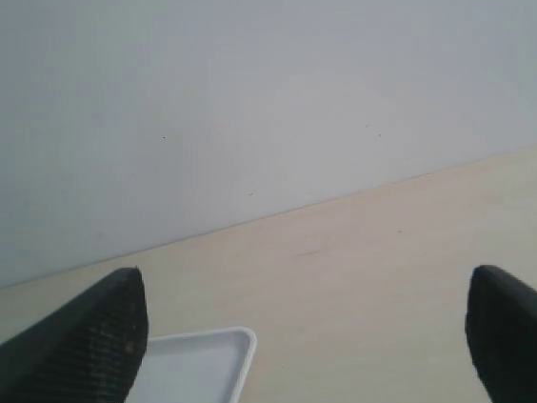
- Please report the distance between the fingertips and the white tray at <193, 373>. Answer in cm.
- 38.1 cm
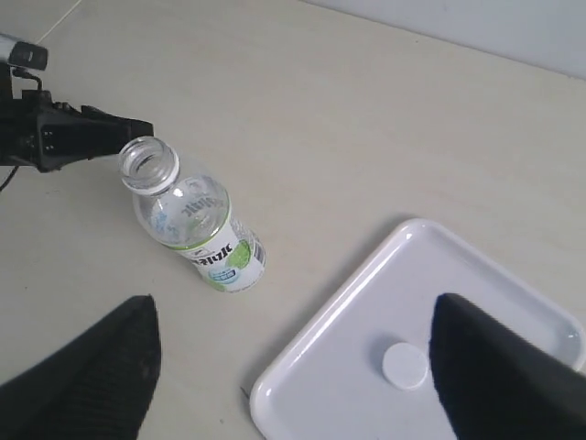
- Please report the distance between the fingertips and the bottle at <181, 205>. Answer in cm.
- 24.6 cm
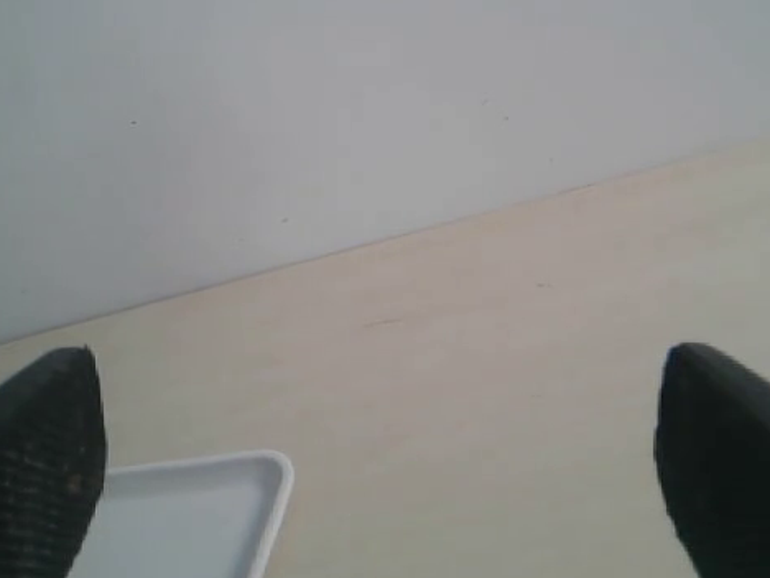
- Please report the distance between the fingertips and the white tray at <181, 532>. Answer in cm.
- 38.3 cm
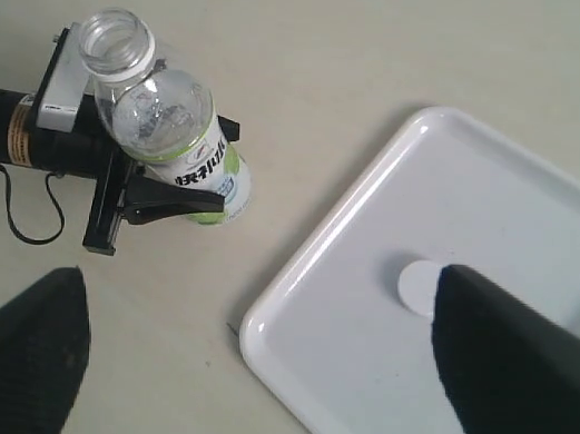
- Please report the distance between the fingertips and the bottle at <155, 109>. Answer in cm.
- 19.1 cm
